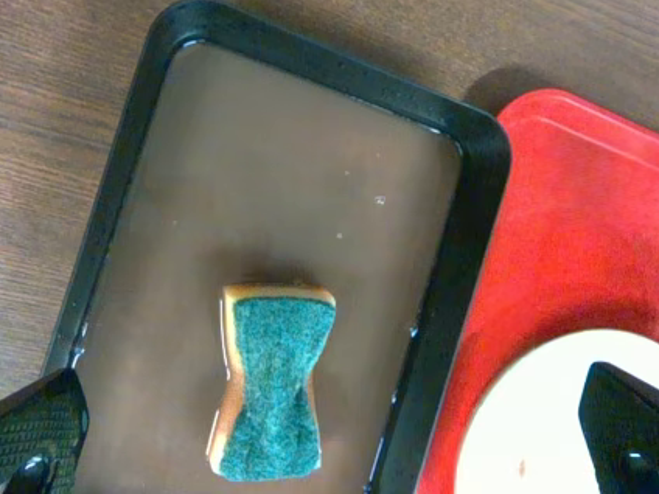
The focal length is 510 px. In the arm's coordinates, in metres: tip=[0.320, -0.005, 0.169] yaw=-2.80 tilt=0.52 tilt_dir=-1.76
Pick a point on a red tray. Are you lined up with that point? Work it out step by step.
Red tray: at (620, 204)
Where the gripper would land: (242, 275)
Offset right in the image ≈ 0.251 m
Offset up in the image ≈ 0.039 m
Image right, in the arm's axes = (cos(yaw), sin(yaw)) = (cos(-2.80), sin(-2.80)) = (-0.942, -0.335)
Image up, in the arm's axes = (-sin(yaw), cos(yaw)) = (0.335, -0.942)
Move = offset right * image right + offset up * image up = 0.251 * (-0.942, -0.335) + 0.039 * (0.335, -0.942) = (-0.223, -0.121) m
Target = tip + move = (0.320, -0.005) + (-0.223, -0.121) = (0.097, -0.126) m
Distance to move = sqrt((-0.223)^2 + (-0.121)^2) = 0.254 m
Lined up (within 0.02 m)? 0.254 >= 0.02, so no
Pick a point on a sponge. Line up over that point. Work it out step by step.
Sponge: at (264, 446)
Where the gripper would land: (242, 275)
Offset right in the image ≈ 0.009 m
Offset up in the image ≈ -0.081 m
Image right, in the arm's axes = (cos(yaw), sin(yaw)) = (cos(-2.80), sin(-2.80)) = (-0.942, -0.335)
Image up, in the arm's axes = (-sin(yaw), cos(yaw)) = (0.335, -0.942)
Move = offset right * image right + offset up * image up = 0.009 * (-0.942, -0.335) + (-0.081) * (0.335, -0.942) = (-0.036, 0.073) m
Target = tip + move = (0.320, -0.005) + (-0.036, 0.073) = (0.284, 0.068) m
Distance to move = sqrt((-0.036)^2 + 0.073^2) = 0.081 m
Lined up already (within 0.02 m)? 0.081 >= 0.02, so no
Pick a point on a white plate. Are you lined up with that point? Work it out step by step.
White plate: at (524, 452)
Where the gripper would land: (242, 275)
Offset right in the image ≈ 0.177 m
Offset up in the image ≈ -0.119 m
Image right, in the arm's axes = (cos(yaw), sin(yaw)) = (cos(-2.80), sin(-2.80)) = (-0.942, -0.335)
Image up, in the arm's axes = (-sin(yaw), cos(yaw)) = (0.335, -0.942)
Move = offset right * image right + offset up * image up = 0.177 * (-0.942, -0.335) + (-0.119) * (0.335, -0.942) = (-0.207, 0.053) m
Target = tip + move = (0.320, -0.005) + (-0.207, 0.053) = (0.113, 0.048) m
Distance to move = sqrt((-0.207)^2 + 0.053^2) = 0.214 m
Lined up (within 0.02 m)? 0.214 >= 0.02, so no
